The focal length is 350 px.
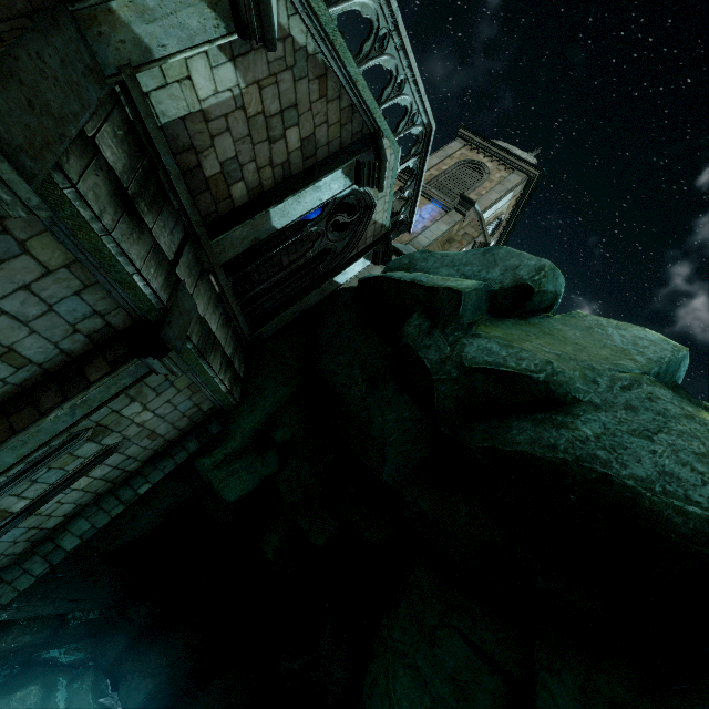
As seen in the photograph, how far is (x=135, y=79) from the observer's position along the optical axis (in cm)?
394

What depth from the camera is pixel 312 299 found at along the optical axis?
9.96 metres

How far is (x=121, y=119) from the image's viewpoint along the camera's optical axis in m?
4.04

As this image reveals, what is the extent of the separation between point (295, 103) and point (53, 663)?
1923 cm

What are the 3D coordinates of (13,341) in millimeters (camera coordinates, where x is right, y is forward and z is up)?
(-4140, 4309, 155)

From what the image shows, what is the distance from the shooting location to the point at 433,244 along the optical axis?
16.3 m

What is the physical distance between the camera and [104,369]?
16.4 ft

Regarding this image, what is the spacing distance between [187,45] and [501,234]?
2259 centimetres

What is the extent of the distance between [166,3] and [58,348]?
427cm

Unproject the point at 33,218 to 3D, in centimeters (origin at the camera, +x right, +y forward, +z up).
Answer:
(-330, 364, 139)

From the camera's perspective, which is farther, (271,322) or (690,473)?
(271,322)

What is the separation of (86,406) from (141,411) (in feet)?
6.16

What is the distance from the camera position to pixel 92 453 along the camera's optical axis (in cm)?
669

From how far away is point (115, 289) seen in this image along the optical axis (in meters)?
4.73

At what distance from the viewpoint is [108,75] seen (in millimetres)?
3771

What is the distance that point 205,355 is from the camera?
22.4ft

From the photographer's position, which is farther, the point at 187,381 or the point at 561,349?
the point at 187,381

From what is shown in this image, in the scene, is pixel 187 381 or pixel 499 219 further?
pixel 499 219

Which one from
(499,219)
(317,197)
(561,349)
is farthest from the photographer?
(499,219)

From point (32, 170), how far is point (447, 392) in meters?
5.83

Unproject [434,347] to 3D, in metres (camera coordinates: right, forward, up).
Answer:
(1.48, 6.55, 0.13)

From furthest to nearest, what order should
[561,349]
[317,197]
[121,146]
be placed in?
1. [317,197]
2. [561,349]
3. [121,146]

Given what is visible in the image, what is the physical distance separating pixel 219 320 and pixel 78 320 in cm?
277
